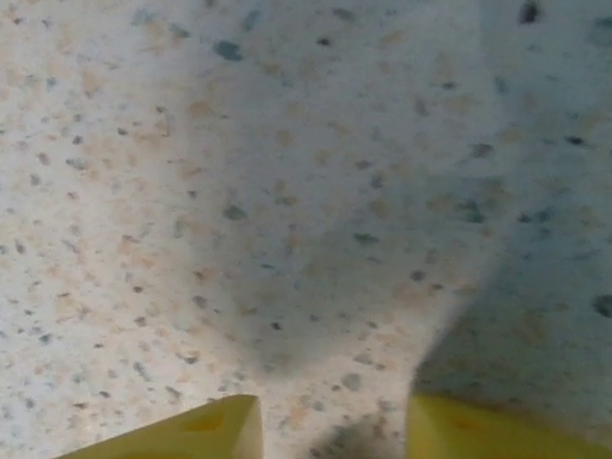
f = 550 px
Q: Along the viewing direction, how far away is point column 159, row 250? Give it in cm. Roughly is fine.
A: 10 centimetres or so.
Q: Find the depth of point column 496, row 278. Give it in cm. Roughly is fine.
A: Roughly 8 centimetres from the viewpoint.
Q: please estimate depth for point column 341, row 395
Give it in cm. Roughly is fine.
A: Around 10 centimetres.
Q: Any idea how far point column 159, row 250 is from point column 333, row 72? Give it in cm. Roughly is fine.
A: Approximately 5 centimetres.
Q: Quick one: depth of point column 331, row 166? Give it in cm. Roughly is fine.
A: 8 centimetres, roughly.
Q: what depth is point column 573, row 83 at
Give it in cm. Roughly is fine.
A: Depth: 7 centimetres.
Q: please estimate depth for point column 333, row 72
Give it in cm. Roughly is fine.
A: Approximately 8 centimetres.
